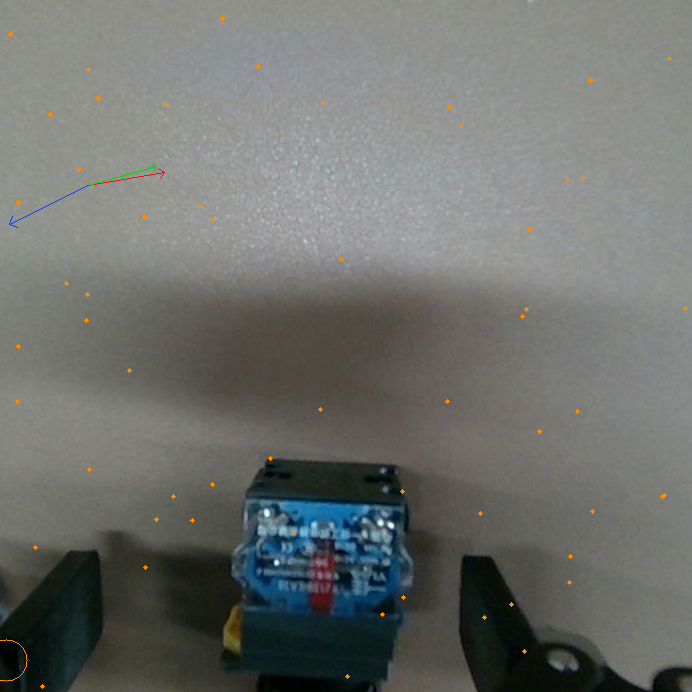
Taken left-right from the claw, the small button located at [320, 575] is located 9 mm to the right.
